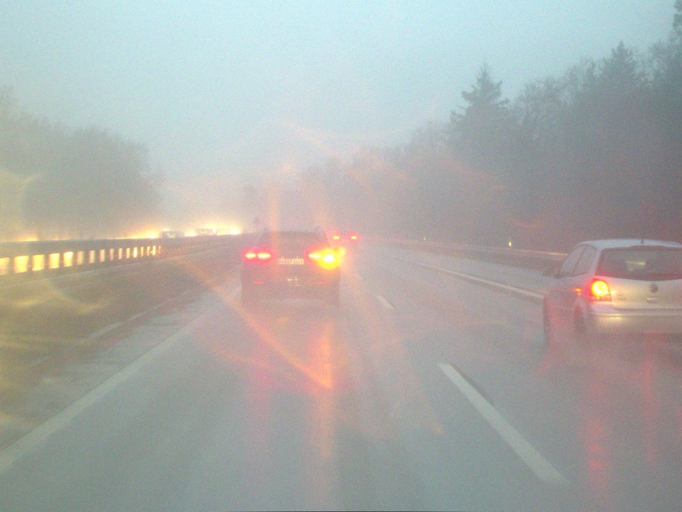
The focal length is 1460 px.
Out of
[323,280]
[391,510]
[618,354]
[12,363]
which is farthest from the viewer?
[323,280]

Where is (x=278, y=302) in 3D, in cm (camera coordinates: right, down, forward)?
(-111, 82, 2590)

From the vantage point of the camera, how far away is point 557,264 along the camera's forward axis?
1630cm

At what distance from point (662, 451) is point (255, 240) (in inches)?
445

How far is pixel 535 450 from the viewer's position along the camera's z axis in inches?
401

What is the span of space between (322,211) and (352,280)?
133 centimetres

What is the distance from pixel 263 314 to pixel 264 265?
2.83 ft

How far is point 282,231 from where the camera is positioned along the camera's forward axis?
2571cm

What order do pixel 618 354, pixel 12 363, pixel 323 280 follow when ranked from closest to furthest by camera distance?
pixel 12 363, pixel 618 354, pixel 323 280

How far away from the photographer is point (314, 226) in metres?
25.9

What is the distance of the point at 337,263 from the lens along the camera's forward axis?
85.1 feet

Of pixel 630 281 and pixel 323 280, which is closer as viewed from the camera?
pixel 630 281

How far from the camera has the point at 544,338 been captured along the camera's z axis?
1617cm

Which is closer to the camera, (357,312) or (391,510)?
(391,510)

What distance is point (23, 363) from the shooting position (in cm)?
1342

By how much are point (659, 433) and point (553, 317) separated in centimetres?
171

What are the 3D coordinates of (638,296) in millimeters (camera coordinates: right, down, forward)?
(3293, 449, 16175)

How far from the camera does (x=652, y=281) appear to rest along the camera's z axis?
53.0 ft

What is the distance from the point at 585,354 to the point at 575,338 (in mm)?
233

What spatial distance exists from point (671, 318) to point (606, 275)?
32.9 inches

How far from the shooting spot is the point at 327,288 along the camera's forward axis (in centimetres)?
2584

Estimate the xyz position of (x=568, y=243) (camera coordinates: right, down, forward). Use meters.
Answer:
(2.54, -0.13, 16.32)
